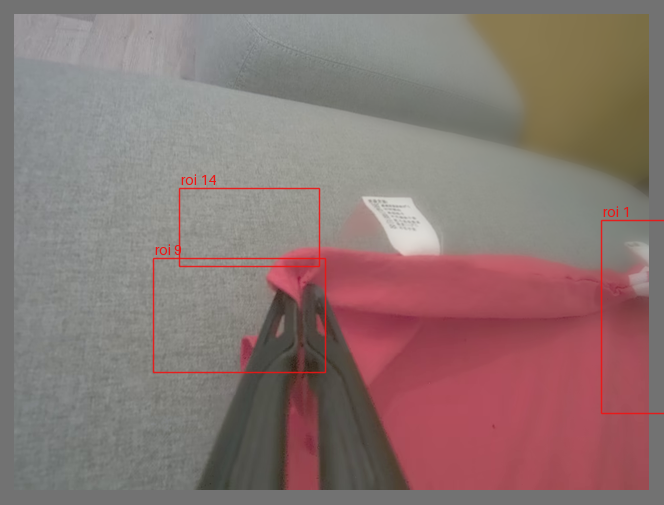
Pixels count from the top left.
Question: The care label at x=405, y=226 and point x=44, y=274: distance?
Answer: roughly 15.7 centimetres

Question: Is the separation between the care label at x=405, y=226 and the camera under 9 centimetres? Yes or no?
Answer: no

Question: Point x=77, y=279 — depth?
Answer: roughly 13.0 centimetres

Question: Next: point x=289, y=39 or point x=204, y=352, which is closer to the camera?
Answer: point x=204, y=352

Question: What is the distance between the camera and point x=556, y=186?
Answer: roughly 37.5 centimetres

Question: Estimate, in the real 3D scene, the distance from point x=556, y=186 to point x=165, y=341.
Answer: roughly 41.4 centimetres

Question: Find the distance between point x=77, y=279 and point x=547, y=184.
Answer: roughly 42.3 centimetres

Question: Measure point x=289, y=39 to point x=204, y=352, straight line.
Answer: roughly 42.7 centimetres

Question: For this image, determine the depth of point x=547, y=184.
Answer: roughly 36.6 centimetres

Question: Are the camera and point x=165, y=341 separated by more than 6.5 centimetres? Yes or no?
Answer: yes

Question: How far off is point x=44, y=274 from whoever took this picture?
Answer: roughly 12.6 centimetres

